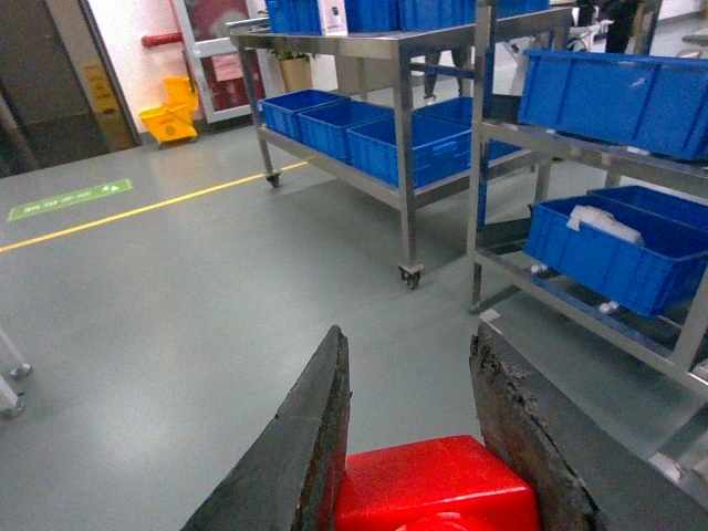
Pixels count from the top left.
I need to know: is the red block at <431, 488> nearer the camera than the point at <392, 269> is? yes
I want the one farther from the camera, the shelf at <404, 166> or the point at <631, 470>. the shelf at <404, 166>
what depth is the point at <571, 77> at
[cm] 104 centimeters
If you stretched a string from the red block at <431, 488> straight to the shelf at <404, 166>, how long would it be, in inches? 59 inches
